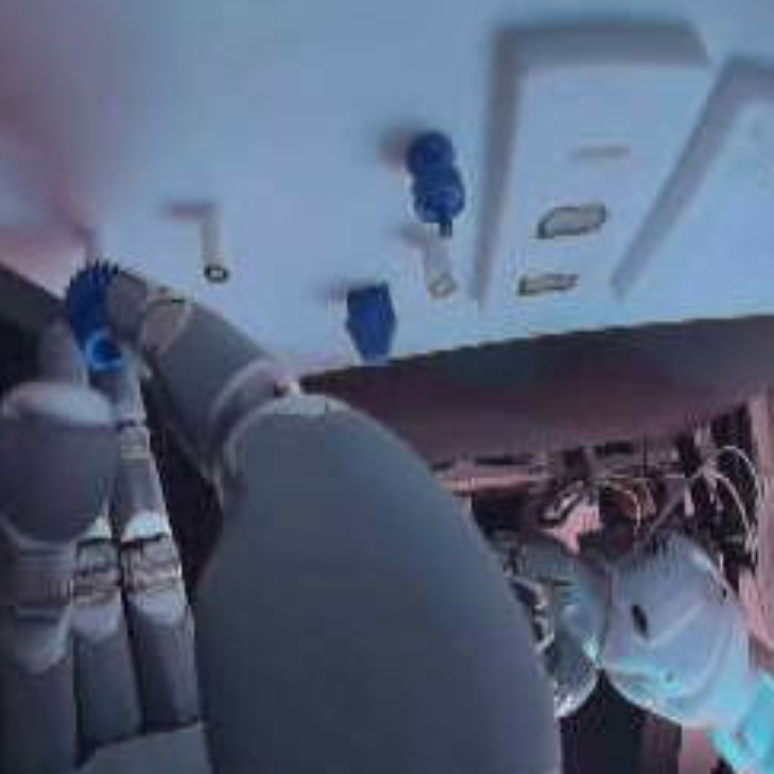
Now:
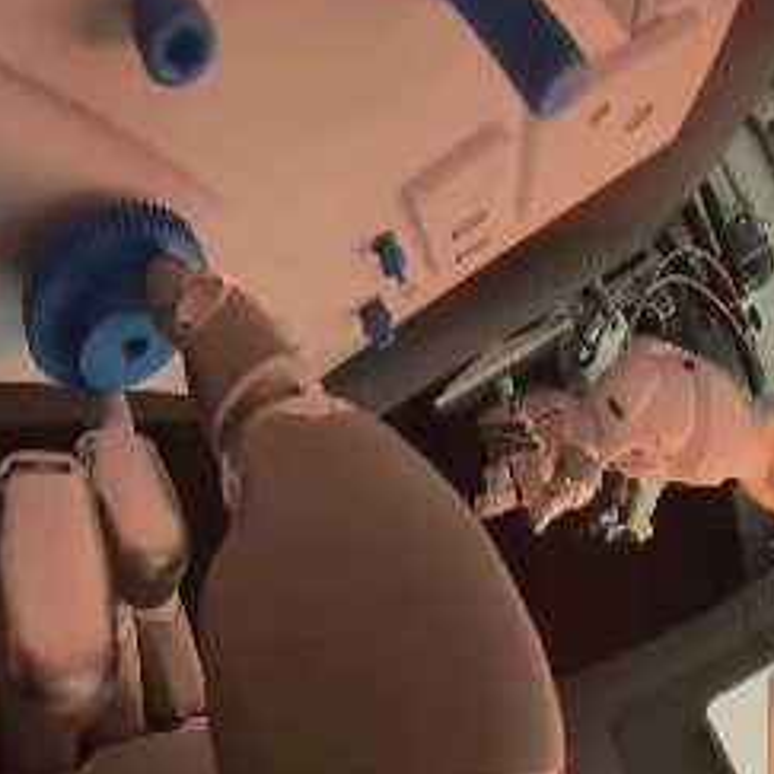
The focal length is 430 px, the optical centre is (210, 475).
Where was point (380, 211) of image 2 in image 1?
[447, 62]
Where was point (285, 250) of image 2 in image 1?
[228, 10]
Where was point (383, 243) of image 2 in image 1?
[432, 149]
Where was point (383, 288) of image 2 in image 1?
[398, 273]
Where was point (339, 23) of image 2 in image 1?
out of view
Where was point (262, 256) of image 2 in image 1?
out of view
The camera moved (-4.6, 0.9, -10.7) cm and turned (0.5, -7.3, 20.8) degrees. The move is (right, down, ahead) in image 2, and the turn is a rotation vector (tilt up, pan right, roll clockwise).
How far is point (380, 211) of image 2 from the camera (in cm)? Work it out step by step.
Match in image 1: (447, 62)
Lens distortion: too large to triangulate
Estimated depth ≈ 17.1 cm
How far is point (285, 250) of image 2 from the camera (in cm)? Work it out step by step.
Match in image 1: (228, 10)
Lens distortion: too large to triangulate
Estimated depth ≈ 17.2 cm
